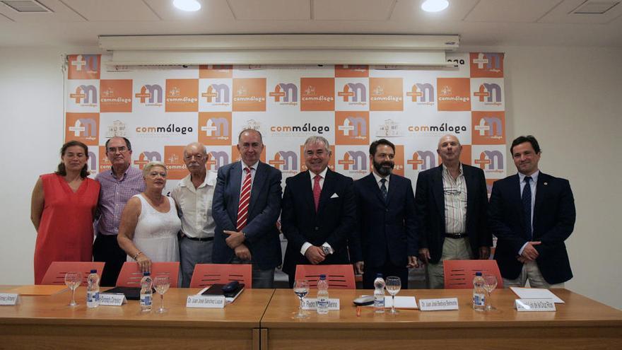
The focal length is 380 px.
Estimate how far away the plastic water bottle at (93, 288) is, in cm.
203.1
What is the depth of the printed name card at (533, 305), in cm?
193.8
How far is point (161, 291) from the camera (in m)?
2.020
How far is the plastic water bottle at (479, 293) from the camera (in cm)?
197.2
